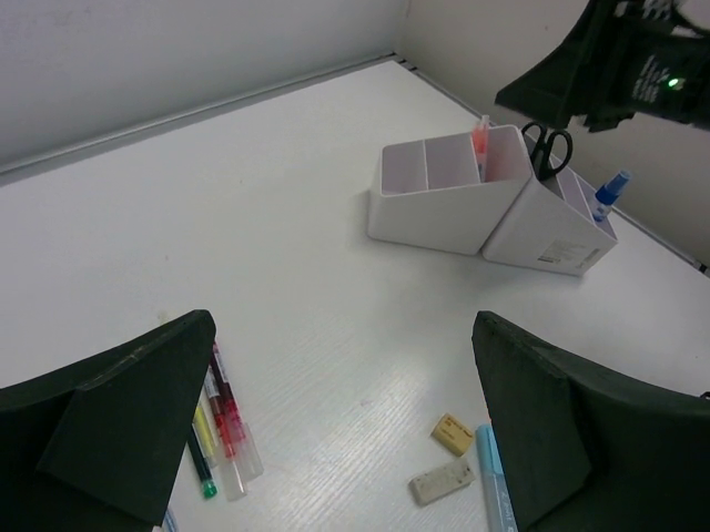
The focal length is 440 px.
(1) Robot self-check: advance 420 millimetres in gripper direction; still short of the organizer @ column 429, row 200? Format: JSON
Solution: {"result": false}
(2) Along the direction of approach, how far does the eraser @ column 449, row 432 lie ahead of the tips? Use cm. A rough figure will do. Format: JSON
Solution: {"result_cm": 5}
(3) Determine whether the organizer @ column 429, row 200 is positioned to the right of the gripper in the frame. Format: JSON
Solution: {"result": true}
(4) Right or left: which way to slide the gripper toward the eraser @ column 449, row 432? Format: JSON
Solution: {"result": "right"}
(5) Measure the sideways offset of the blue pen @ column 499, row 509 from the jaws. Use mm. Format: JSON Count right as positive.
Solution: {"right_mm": 123}
